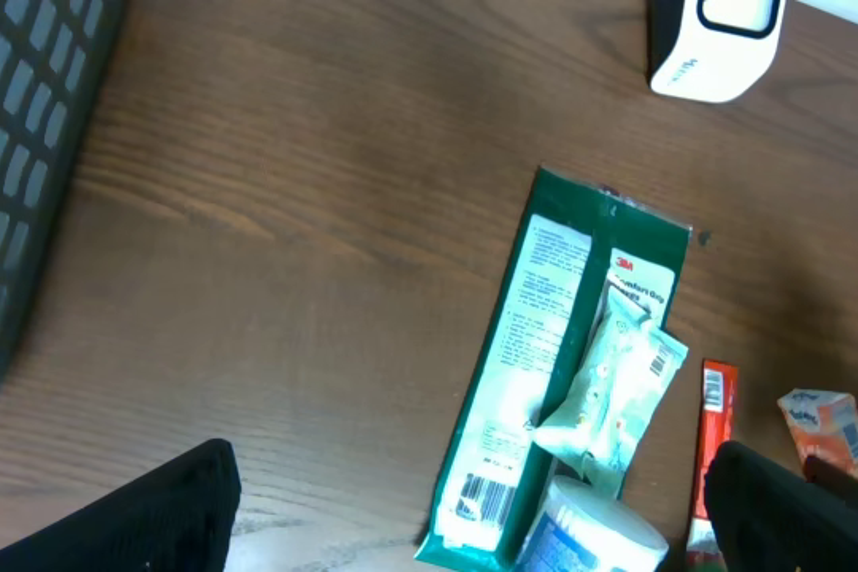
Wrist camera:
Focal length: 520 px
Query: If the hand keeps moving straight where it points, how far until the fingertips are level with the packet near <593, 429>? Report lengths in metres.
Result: 0.203
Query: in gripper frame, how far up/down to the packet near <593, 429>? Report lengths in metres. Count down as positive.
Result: +0.170
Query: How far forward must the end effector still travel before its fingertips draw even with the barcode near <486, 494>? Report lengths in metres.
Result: 0.188
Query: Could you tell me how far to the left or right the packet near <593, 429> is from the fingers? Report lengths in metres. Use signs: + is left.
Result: -0.086
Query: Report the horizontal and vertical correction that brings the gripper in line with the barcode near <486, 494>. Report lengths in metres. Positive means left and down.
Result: -0.014, +0.216
